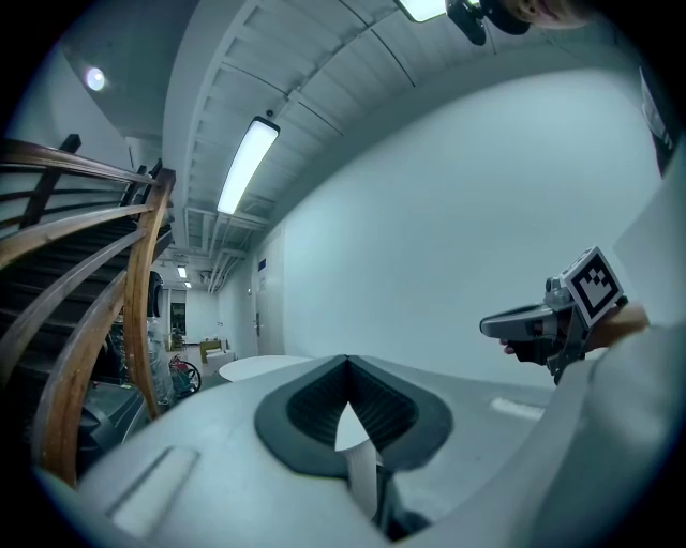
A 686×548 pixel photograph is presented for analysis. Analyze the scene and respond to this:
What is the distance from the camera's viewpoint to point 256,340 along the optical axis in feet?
6.50

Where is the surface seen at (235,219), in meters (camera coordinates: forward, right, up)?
(1.717, -1.356, 0.702)

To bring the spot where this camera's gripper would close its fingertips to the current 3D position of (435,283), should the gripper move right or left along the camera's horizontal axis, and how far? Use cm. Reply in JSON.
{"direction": "right", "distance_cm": 36.7}

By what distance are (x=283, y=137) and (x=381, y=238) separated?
1216 mm

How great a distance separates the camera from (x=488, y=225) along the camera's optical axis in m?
0.48

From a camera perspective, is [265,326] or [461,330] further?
[265,326]

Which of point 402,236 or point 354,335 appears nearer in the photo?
point 402,236

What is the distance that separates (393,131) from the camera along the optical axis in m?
0.78

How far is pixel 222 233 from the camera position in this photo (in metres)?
2.07

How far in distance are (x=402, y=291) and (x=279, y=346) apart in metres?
1.37

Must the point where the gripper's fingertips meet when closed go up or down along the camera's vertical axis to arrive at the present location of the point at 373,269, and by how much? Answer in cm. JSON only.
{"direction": "up", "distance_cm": 9.2}

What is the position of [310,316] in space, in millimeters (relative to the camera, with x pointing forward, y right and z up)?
(1171, -259, -297)

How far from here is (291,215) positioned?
1.51 meters

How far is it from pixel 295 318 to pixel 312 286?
357mm

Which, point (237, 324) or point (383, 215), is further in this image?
point (237, 324)

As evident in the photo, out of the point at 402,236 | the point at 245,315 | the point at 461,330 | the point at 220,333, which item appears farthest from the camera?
the point at 220,333

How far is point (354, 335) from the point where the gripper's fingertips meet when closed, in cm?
82.7

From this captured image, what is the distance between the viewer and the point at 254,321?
2.00 meters

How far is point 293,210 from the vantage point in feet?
4.90

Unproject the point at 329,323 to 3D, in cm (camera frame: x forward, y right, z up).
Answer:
(102.7, -10.1, -30.9)

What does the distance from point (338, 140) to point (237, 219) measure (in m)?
1.48

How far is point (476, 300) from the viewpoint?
50.7 centimetres

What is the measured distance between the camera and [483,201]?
19.33 inches

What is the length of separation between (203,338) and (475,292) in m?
5.41

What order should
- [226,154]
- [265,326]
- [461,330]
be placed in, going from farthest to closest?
1. [265,326]
2. [226,154]
3. [461,330]

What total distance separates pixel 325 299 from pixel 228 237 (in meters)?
2.15

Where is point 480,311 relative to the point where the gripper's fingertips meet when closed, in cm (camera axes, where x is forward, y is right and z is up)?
(38.1, 49.4, -7.8)
